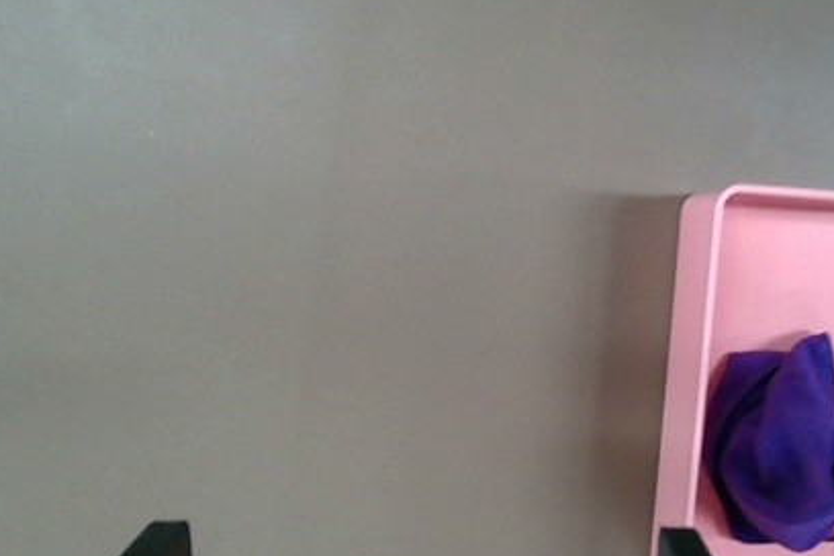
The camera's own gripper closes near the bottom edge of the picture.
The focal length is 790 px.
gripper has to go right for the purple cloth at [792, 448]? yes
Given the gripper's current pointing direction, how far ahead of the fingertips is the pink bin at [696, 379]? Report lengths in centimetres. Approx. 32.6cm.
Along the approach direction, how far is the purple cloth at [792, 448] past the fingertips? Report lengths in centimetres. Around 33.5cm forward.
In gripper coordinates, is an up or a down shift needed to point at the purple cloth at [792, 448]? Go down.
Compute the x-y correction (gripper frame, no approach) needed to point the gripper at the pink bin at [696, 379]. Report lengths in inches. It's 5.7in to the right and 2.2in down.
